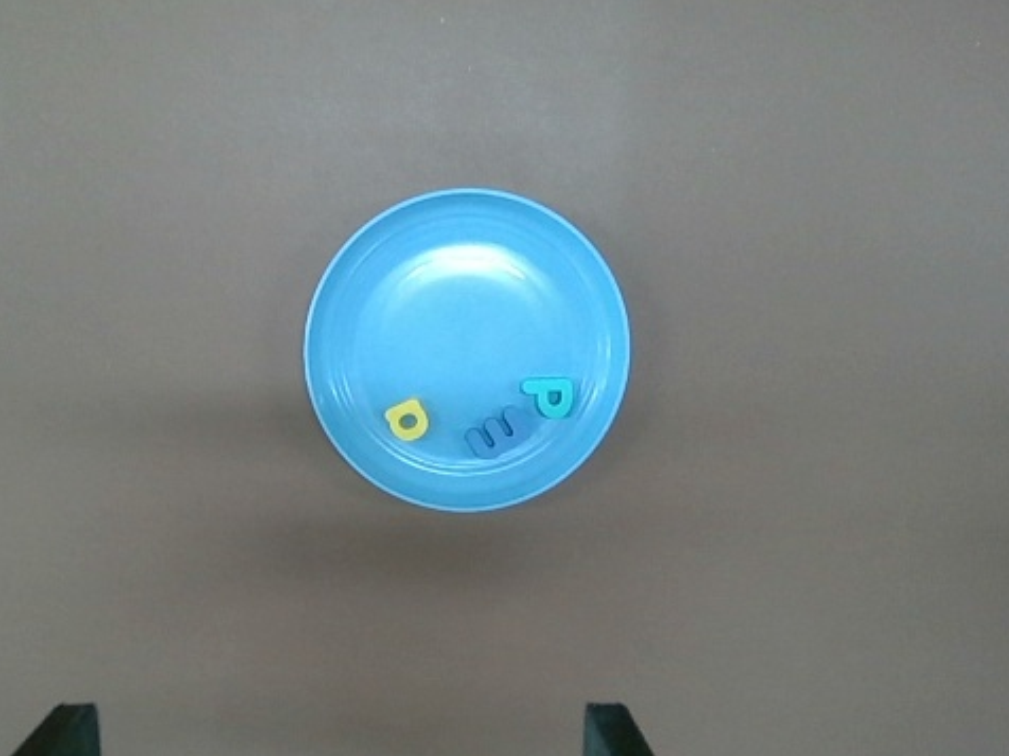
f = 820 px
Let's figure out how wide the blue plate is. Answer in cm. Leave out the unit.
19.6
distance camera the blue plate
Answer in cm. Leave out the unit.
51.5
